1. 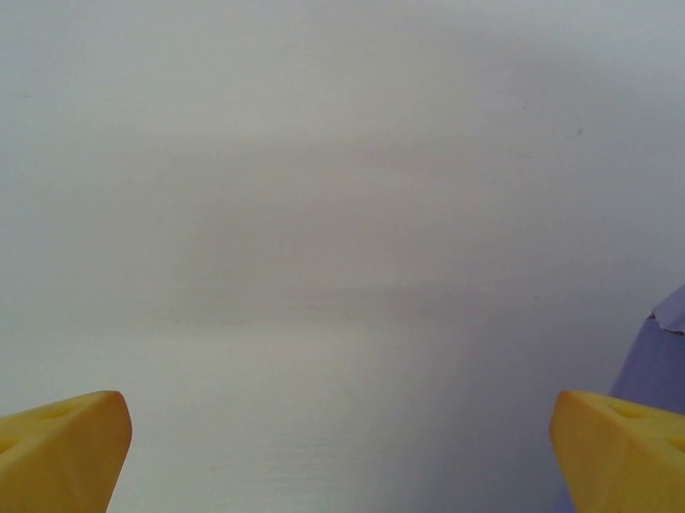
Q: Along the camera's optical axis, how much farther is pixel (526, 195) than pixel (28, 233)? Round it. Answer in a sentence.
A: From the viewpoint, pixel (526, 195) is farther than pixel (28, 233) by approximately 0.05 metres.
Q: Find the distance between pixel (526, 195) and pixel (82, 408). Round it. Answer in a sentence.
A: Between pixel (526, 195) and pixel (82, 408), the distance is 0.23 metres.
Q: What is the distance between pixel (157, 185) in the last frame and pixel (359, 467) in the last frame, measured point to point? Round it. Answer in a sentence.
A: The real-world distance between pixel (157, 185) in the last frame and pixel (359, 467) in the last frame is approximately 0.16 metres.
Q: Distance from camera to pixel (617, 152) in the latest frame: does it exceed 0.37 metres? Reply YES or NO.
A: NO
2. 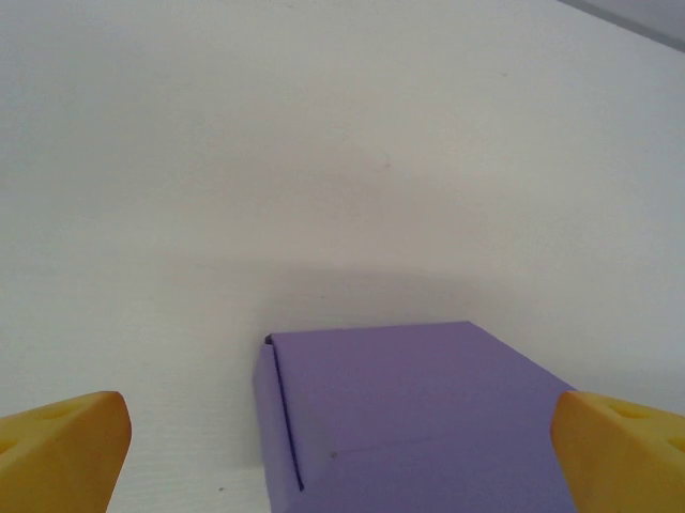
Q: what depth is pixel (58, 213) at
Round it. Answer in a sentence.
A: Along the camera's viewing axis, pixel (58, 213) is 0.24 metres out.
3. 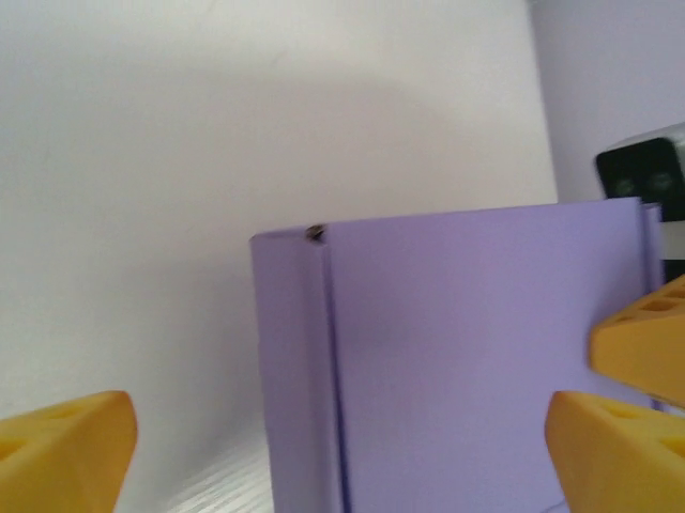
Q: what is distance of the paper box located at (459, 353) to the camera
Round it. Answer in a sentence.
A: In camera coordinates, the paper box located at (459, 353) has a depth of 0.12 metres.
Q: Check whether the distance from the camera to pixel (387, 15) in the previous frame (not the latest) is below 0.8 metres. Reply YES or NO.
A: YES
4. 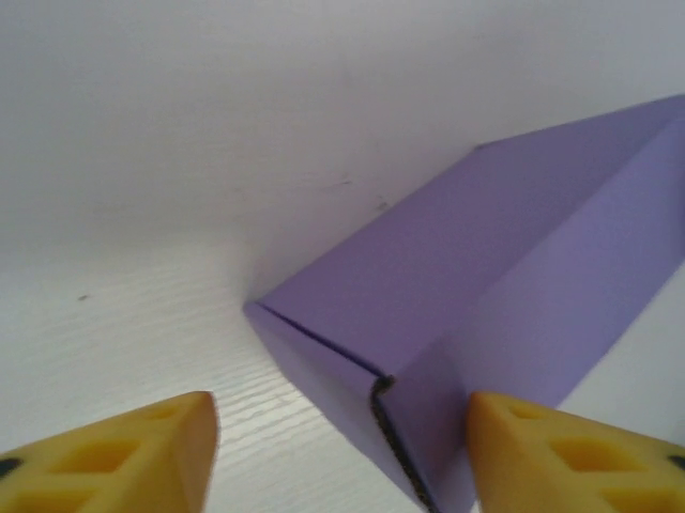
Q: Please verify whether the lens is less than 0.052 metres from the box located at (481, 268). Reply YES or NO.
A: NO
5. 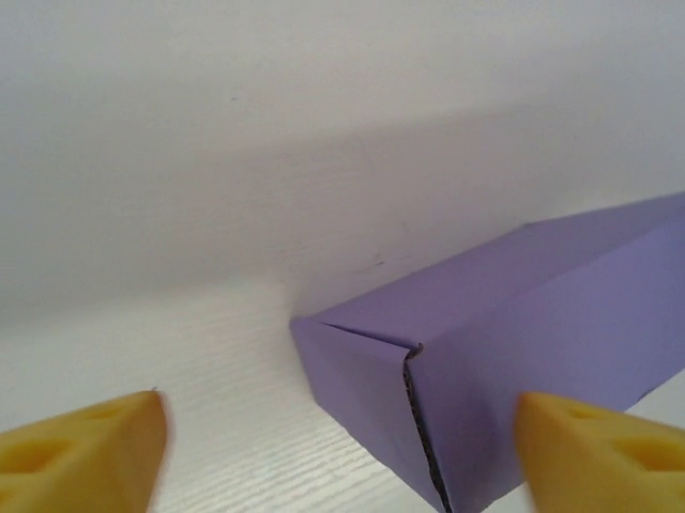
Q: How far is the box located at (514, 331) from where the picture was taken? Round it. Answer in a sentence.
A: The box located at (514, 331) sits 0.10 metres from the camera.
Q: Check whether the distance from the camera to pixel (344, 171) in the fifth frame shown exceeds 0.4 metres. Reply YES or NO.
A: NO
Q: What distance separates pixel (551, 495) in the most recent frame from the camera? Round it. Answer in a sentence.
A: The camera sees pixel (551, 495) in the most recent frame at a depth of 0.08 metres.
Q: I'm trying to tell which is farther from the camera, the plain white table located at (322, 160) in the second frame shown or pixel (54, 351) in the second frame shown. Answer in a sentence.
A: Comparing how far the plain white table located at (322, 160) in the second frame shown and pixel (54, 351) in the second frame shown are from the camera, the farther is the plain white table located at (322, 160) in the second frame shown.
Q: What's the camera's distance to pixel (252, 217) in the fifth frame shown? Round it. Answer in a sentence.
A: Judging by eye, pixel (252, 217) in the fifth frame shown is 0.18 metres from the camera.
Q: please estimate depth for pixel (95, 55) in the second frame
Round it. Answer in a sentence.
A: The distance between the lens and pixel (95, 55) in the second frame is 0.26 metres.
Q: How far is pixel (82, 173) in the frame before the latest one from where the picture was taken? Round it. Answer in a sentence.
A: The camera is separated from pixel (82, 173) in the frame before the latest one by 0.14 metres.
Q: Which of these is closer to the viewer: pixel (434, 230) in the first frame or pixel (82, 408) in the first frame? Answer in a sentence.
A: Looking at pixel (434, 230) in the first frame and pixel (82, 408) in the first frame, the camera sits closer to pixel (82, 408) in the first frame.
